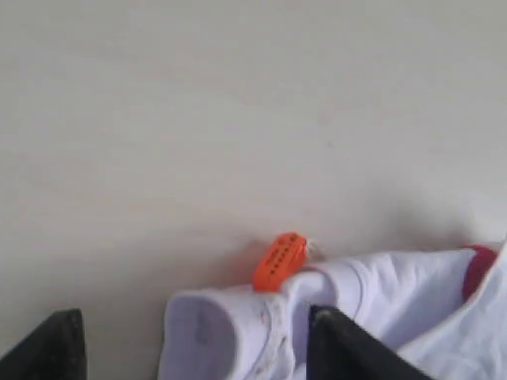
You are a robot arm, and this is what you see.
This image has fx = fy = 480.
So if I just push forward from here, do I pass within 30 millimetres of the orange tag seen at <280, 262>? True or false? False.
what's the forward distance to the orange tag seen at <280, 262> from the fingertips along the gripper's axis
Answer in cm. Close to 9.9 centimetres.
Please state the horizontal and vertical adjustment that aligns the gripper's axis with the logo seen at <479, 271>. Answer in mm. It's 167 millimetres right and 60 millimetres down in the gripper's frame.
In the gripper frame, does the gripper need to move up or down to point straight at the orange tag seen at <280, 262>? Shift down.
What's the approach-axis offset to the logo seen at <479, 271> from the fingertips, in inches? Still 6.1 inches.
